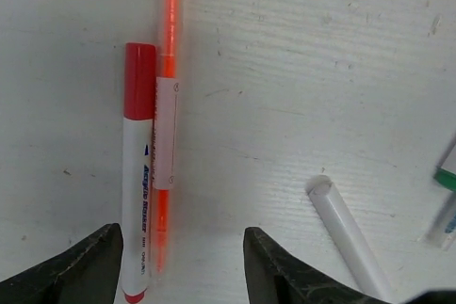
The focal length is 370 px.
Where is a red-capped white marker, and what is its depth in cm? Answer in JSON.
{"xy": [138, 171], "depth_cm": 16.7}
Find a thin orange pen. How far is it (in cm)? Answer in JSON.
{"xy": [169, 104], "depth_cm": 15.5}
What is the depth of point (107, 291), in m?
0.132
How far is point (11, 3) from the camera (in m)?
0.149
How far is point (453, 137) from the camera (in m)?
0.164
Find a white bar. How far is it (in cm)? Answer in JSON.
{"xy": [348, 236], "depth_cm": 18.1}
